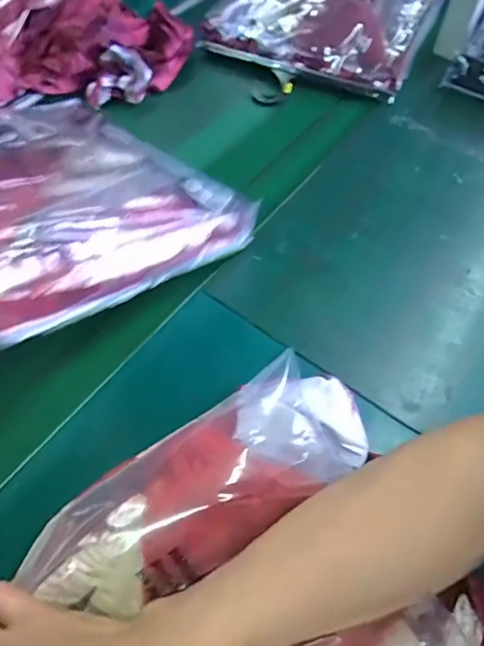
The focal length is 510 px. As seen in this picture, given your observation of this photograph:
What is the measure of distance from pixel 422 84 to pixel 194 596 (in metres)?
0.689

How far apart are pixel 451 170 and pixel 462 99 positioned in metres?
0.146

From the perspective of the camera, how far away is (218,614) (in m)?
0.294

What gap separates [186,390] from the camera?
1.579 feet

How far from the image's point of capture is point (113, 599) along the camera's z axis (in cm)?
34.2

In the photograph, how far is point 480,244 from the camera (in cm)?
56.4

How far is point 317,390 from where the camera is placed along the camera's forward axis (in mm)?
407

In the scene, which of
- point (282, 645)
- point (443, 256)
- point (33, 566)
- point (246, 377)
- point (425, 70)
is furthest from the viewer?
point (425, 70)

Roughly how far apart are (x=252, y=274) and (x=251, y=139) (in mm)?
318

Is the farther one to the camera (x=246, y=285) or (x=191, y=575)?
(x=246, y=285)

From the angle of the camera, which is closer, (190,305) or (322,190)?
(190,305)

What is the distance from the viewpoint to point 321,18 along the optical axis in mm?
728

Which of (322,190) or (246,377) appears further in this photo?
(322,190)

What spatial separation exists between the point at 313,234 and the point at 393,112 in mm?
264

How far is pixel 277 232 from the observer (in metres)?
0.559

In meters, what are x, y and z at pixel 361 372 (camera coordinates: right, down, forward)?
(0.111, 0.045, 0.479)

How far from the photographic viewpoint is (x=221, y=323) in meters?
0.505

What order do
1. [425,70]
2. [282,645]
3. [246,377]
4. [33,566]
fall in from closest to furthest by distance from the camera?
1. [282,645]
2. [33,566]
3. [246,377]
4. [425,70]

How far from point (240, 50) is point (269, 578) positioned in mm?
718

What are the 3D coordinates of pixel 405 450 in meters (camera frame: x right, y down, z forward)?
(0.103, 0.080, 0.329)

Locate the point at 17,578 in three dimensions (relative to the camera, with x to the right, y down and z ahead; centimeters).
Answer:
(-15.0, 17.0, 34.5)

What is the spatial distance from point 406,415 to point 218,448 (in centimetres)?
19.1

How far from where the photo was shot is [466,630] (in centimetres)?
34.3
